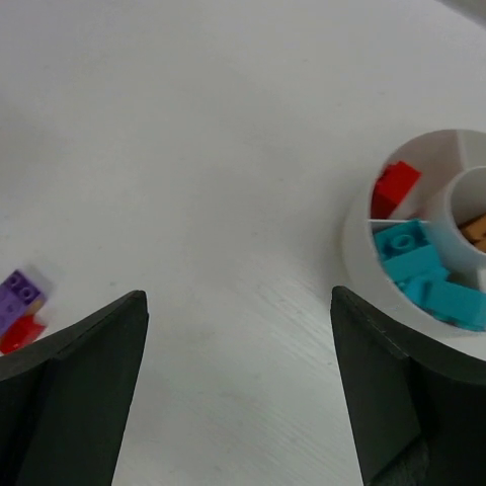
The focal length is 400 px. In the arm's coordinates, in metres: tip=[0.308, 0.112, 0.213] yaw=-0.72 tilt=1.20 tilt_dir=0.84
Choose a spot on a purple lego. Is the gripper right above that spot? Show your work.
Purple lego: pixel (15, 298)
Spot straight below the gripper: (241, 344)
Gap right in the image ≈ -0.181 m
Gap up in the image ≈ 0.035 m
Image right, in the arm's axes = (cos(yaw), sin(yaw)) = (cos(-0.72), sin(-0.72)) = (0.752, -0.659)
Image up, in the arm's axes = (-sin(yaw), cos(yaw)) = (0.659, 0.752)
Move = gap right × image right + gap up × image up = -0.181 × (0.752, -0.659) + 0.035 × (0.659, 0.752) = (-0.113, 0.146) m
New position = tip + move = (0.308, 0.112) + (-0.113, 0.146) = (0.195, 0.258) m
Distance to move = √((-0.113)² + 0.146²) = 0.185 m
Lined up (within 0.02 m)? 0.185 ≥ 0.02, so no
